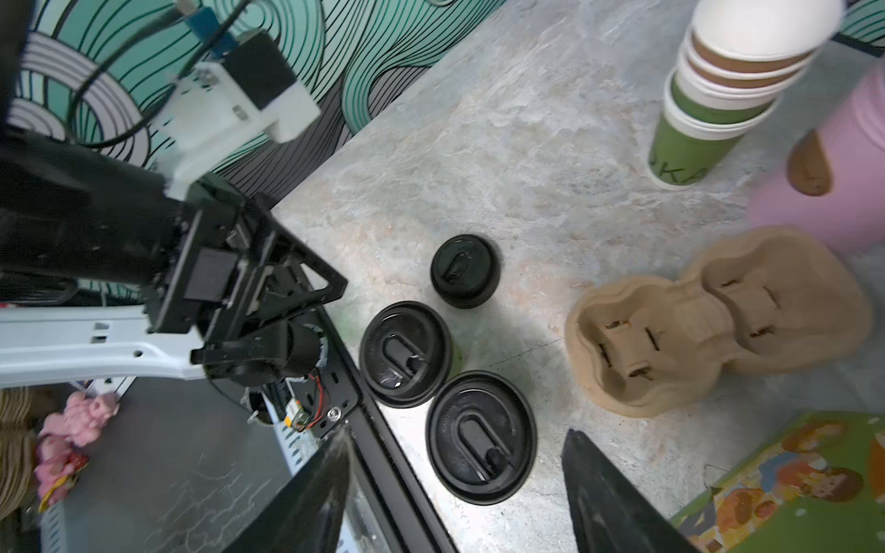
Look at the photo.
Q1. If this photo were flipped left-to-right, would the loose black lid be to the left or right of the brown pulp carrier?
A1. right

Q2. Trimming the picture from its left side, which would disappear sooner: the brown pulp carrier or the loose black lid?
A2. the loose black lid

